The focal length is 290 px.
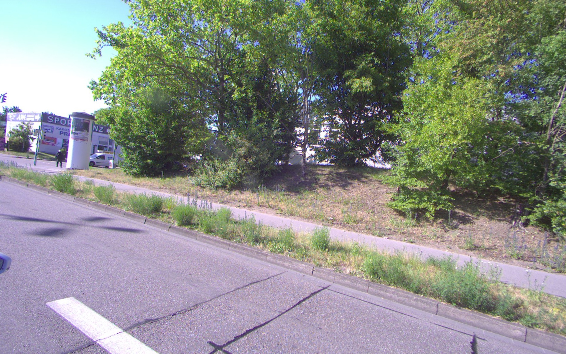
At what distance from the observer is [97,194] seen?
9.58 metres

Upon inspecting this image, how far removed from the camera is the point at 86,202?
9.47m

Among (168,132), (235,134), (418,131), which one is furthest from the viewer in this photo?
(168,132)

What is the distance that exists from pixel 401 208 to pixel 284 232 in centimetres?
451

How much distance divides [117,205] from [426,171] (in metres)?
10.3

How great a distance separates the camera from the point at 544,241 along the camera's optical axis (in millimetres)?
7992

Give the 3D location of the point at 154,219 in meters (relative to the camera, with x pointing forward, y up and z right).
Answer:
(7.97, -0.90, -3.55)

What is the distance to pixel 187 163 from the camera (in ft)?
51.8

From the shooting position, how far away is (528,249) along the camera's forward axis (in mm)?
7509

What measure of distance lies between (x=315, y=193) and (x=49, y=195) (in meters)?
10.3

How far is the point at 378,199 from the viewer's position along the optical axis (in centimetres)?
1136

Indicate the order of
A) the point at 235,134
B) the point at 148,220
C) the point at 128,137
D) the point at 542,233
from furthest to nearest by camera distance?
the point at 128,137 → the point at 235,134 → the point at 542,233 → the point at 148,220

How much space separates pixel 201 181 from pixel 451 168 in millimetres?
11082

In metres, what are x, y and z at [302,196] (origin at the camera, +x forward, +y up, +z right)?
(12.48, -0.45, 0.77)

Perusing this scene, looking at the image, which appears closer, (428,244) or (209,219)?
(209,219)

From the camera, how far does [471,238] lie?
7866mm

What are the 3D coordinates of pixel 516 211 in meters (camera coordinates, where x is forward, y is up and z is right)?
(8.75, -0.77, 6.99)

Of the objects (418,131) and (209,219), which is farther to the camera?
(418,131)

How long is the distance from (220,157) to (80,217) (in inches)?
295

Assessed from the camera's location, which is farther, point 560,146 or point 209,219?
point 560,146

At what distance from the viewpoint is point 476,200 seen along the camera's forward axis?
10.4m

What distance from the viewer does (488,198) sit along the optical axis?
34.5ft

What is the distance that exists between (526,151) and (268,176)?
32.3 ft
